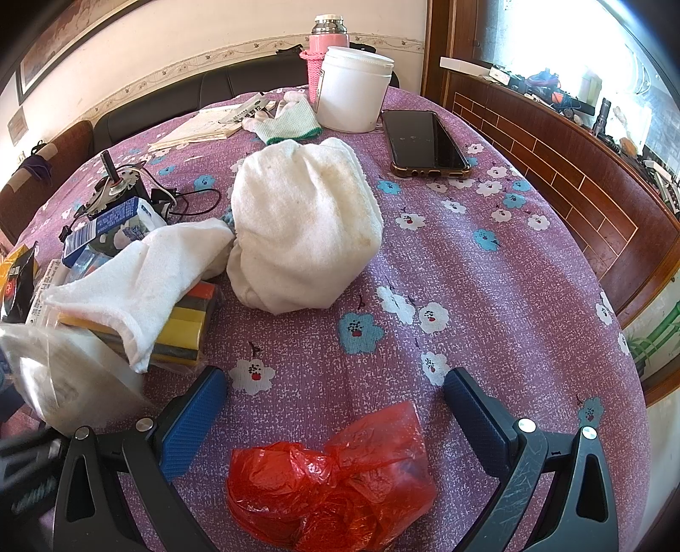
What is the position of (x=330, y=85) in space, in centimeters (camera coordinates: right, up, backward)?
(-0.7, 23.7, -22.9)

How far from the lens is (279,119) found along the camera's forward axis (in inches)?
9.93

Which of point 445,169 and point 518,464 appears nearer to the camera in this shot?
point 518,464

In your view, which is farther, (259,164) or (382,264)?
(382,264)

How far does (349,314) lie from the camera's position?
129mm

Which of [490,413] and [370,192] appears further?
[370,192]

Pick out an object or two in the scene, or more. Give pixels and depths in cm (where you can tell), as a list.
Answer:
- pink flask (328, 42)
- purple flowered tablecloth (489, 297): 13.6 cm
- white cloth (140, 276): 8.4 cm
- crumpled red plastic bag (336, 480): 5.9 cm
- sponge pack (187, 331): 10.1 cm
- phone (425, 145): 22.8 cm

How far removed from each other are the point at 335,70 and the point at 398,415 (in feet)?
1.048

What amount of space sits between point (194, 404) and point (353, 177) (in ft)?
0.376

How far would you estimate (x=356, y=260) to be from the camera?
0.376ft

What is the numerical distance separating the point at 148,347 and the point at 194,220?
14.1cm

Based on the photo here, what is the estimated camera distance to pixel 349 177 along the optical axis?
0.361 ft

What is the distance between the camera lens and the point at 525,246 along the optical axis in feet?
0.498

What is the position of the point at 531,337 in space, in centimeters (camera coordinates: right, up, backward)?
(11.3, -2.5, -11.9)

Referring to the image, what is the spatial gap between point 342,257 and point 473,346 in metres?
0.081

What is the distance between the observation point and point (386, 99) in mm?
313

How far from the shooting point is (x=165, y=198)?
0.177 m

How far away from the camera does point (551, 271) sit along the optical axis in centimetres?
13.5
